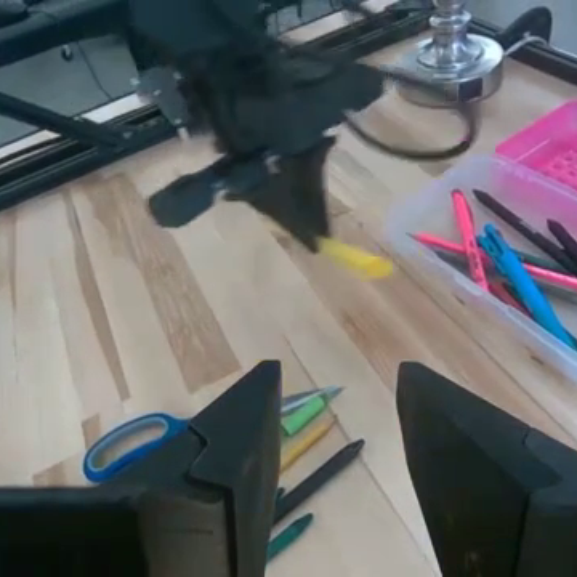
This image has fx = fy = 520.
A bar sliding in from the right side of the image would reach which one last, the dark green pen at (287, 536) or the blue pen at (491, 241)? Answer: The dark green pen
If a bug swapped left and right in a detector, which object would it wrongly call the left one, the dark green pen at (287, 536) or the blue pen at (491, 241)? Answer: The blue pen
